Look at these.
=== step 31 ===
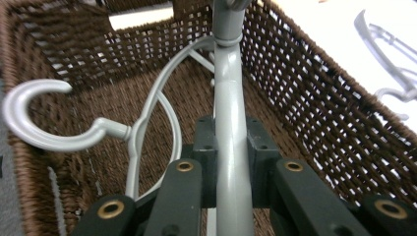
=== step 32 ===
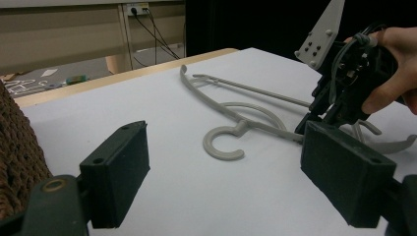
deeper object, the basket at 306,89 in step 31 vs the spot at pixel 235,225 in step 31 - the basket at 306,89 in step 31
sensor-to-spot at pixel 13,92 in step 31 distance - 13.6 cm
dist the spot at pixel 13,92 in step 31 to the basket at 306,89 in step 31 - 26.0 cm
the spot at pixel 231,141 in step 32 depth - 30.7 cm
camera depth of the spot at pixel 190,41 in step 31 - 32.7 cm
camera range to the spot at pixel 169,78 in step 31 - 31.3 cm
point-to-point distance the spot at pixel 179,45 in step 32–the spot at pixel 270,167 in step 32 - 181.4 cm
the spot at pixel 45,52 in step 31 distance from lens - 23.3 cm
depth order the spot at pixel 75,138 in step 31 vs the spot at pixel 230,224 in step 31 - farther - the spot at pixel 75,138 in step 31
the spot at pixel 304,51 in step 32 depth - 26.7 cm
